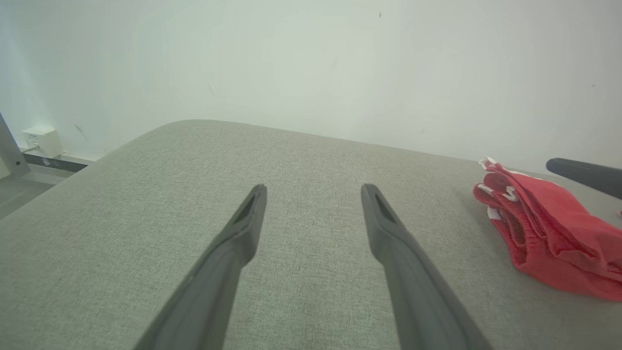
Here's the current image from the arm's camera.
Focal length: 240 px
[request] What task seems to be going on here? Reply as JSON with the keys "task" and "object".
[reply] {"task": "handling or folding fabric", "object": "red cloth item"}
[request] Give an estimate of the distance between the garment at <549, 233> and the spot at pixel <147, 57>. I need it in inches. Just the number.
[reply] 33.4
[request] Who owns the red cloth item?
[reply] The photo can't show who owns it.
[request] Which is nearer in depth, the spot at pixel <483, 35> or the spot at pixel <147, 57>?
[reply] spot at pixel <483, 35>
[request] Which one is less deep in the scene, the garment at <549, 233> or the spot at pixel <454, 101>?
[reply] garment at <549, 233>
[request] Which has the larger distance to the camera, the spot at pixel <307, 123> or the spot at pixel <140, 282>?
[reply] spot at pixel <307, 123>
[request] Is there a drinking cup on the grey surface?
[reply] No, there is no cup on the grey surface.
